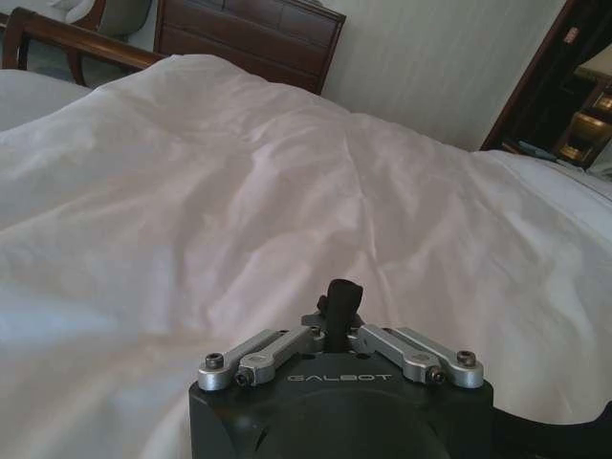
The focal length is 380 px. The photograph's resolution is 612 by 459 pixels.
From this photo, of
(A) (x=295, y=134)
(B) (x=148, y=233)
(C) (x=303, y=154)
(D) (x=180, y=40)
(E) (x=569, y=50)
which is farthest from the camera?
(E) (x=569, y=50)

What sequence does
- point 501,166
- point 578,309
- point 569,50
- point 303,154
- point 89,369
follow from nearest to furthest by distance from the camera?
point 89,369 → point 578,309 → point 303,154 → point 501,166 → point 569,50

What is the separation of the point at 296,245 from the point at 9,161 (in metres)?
0.306

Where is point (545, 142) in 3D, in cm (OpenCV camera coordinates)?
(193.6, -75.6, 305.8)

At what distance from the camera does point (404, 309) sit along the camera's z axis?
397 millimetres

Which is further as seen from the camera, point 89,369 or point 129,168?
point 129,168

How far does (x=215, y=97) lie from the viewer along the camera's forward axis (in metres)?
0.885

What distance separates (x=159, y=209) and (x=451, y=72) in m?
3.244

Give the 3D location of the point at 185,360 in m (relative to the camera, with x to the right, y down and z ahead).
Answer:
(-0.093, 0.095, 0.284)

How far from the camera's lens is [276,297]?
0.355 m

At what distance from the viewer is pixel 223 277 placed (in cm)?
36.8

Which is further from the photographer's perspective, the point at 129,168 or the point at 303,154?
the point at 303,154

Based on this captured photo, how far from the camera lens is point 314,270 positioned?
1.324 ft

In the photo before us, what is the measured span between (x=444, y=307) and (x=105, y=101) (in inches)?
22.13

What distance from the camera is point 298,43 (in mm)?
2483

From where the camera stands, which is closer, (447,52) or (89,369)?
(89,369)

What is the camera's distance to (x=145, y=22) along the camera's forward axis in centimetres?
272.7

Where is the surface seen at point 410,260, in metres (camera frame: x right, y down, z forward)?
(0.136, 0.035, 0.502)

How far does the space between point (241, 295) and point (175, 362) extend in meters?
0.091

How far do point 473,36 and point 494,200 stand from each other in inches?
104.65

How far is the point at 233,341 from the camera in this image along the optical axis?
30.6cm

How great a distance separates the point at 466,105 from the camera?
320.5 cm

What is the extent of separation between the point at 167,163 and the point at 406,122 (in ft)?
10.065
